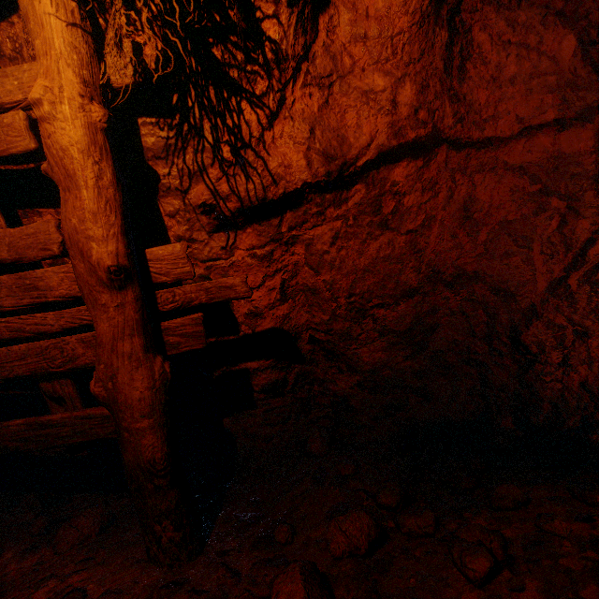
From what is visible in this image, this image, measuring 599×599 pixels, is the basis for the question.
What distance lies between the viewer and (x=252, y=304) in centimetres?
256

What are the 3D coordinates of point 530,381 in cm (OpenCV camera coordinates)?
(205, 73, 266)

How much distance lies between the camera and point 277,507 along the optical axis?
234 cm

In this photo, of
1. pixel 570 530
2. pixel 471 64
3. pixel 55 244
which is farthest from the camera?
pixel 471 64

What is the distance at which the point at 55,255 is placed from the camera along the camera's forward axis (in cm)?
203

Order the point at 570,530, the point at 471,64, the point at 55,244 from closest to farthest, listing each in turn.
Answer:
the point at 570,530
the point at 55,244
the point at 471,64

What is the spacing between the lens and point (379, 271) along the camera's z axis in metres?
2.51

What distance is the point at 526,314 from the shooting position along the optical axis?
102 inches

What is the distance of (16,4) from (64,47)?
0.97 meters

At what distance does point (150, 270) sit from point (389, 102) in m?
2.07

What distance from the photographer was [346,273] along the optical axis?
8.14ft

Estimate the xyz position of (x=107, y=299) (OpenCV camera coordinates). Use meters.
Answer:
(-1.14, 0.00, 1.78)

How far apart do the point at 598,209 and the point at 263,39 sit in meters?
2.84

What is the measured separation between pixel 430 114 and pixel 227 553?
3.39 meters

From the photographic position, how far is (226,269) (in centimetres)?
250

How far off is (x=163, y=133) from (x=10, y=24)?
51.5 inches

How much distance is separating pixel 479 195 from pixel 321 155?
1352 millimetres

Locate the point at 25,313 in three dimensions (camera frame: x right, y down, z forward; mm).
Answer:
(-1967, 98, 2152)

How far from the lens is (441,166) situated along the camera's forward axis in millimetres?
2348

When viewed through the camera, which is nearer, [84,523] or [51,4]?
[51,4]

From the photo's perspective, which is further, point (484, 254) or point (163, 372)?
point (484, 254)

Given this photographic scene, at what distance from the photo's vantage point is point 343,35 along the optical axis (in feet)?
6.91

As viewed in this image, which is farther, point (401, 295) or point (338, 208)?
point (401, 295)
